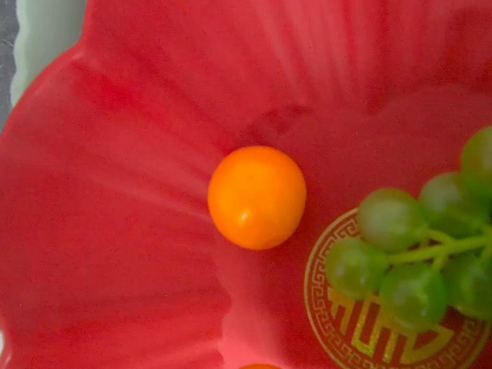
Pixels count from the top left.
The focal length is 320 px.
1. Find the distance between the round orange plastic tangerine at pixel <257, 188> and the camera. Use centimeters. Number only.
10.1
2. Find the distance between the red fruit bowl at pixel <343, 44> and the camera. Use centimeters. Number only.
11.3
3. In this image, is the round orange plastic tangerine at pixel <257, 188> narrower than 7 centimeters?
Yes.
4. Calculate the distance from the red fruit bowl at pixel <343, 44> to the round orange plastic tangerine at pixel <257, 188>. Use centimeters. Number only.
5.8
